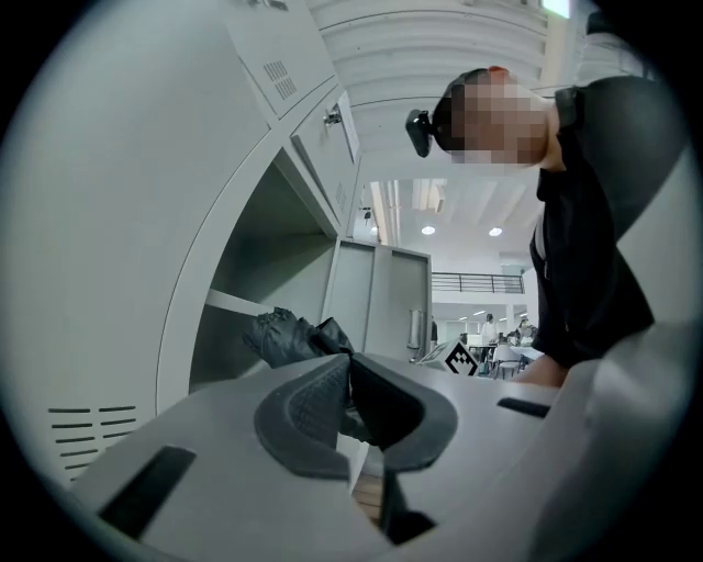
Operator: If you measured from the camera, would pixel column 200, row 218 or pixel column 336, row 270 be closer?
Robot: Pixel column 200, row 218.
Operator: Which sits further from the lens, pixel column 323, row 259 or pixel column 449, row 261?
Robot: Pixel column 449, row 261.
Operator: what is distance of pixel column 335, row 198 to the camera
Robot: 37.8 cm.
